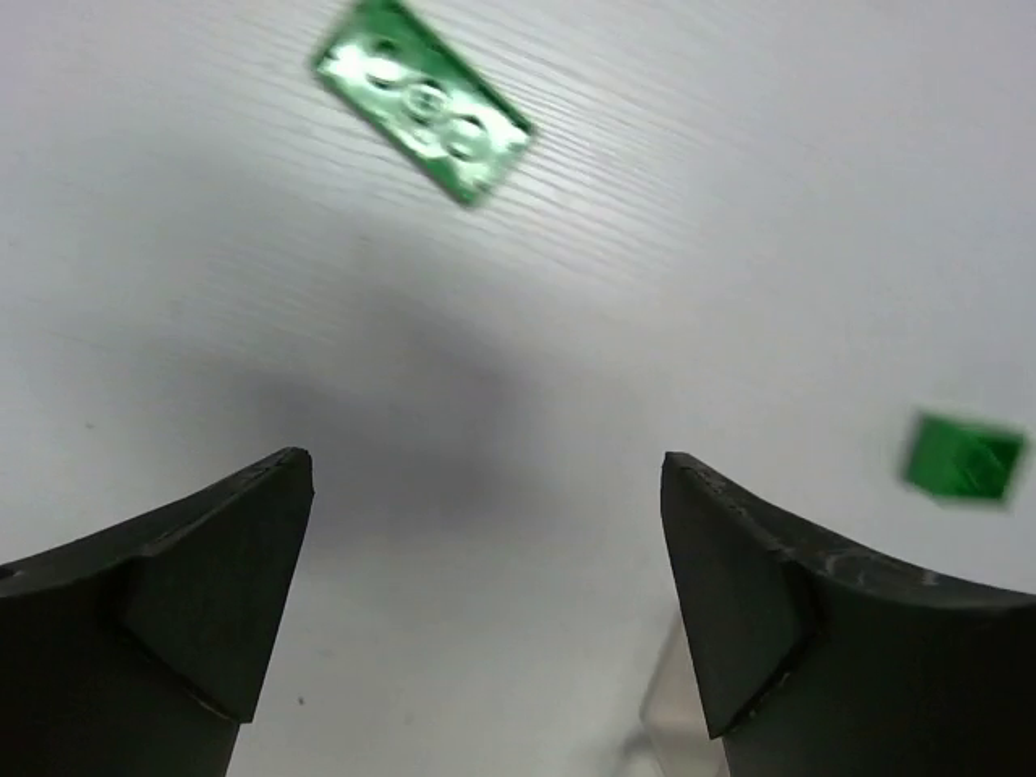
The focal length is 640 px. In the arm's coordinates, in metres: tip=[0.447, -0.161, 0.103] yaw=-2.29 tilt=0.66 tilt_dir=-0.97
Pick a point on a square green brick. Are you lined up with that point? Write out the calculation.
Square green brick: at (962, 460)
Going straight down, the gripper lands at: (447, 383)
Error right in the picture: about 0.199 m
Error up in the picture: about -0.033 m
Picture right, in the arm's axes = (cos(yaw), sin(yaw)) = (cos(-2.29), sin(-2.29)) = (-0.659, -0.752)
Picture up, in the arm's axes = (-sin(yaw), cos(yaw)) = (0.752, -0.659)
Move = error right * picture right + error up * picture up = 0.199 * (-0.659, -0.752) + (-0.033) * (0.752, -0.659) = (-0.156, -0.128) m
New position = tip + move = (0.447, -0.161) + (-0.156, -0.128) = (0.291, -0.289) m
Distance to move = sqrt((-0.156)^2 + (-0.128)^2) = 0.202 m
Lined up (within 0.02 m)? 0.202 >= 0.02, so no
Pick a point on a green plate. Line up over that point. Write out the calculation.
Green plate: at (382, 60)
Going straight down, the gripper lands at: (447, 383)
Error right in the picture: about -0.019 m
Error up in the picture: about 0.105 m
Picture right, in the arm's axes = (cos(yaw), sin(yaw)) = (cos(-2.29), sin(-2.29)) = (-0.659, -0.752)
Picture up, in the arm's axes = (-sin(yaw), cos(yaw)) = (0.752, -0.659)
Move = error right * picture right + error up * picture up = -0.019 * (-0.659, -0.752) + 0.105 * (0.752, -0.659) = (0.091, -0.055) m
New position = tip + move = (0.447, -0.161) + (0.091, -0.055) = (0.538, -0.216) m
Distance to move = sqrt(0.091^2 + (-0.055)^2) = 0.106 m
Lined up before the move (within 0.02 m)? 0.106 >= 0.02, so no
